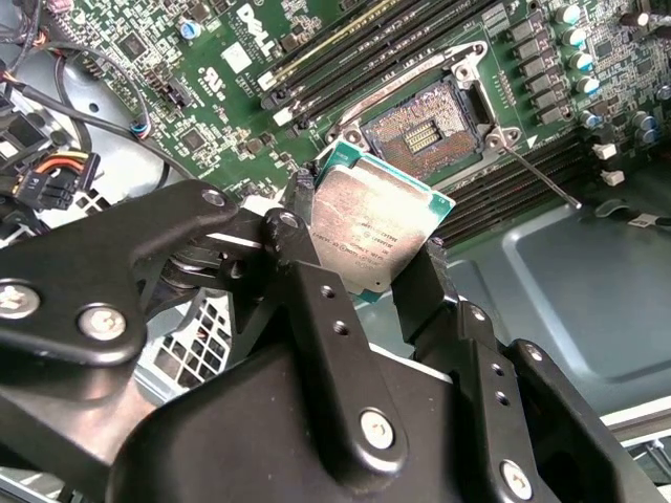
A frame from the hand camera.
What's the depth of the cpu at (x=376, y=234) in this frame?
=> around 5.7 in
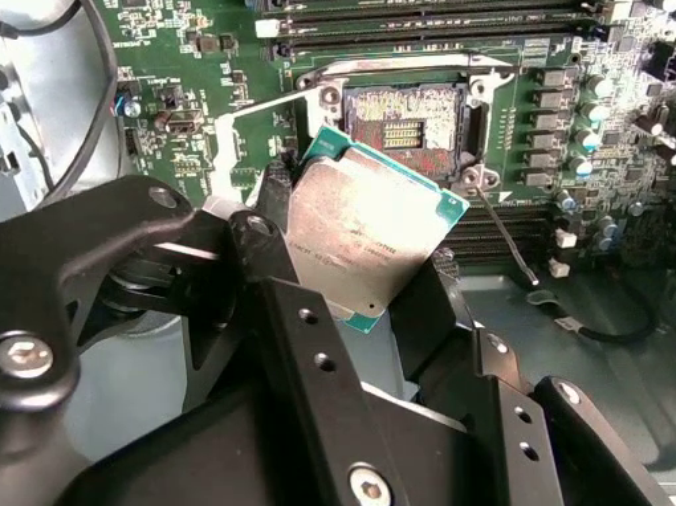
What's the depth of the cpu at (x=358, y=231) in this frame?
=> around 5.7 in
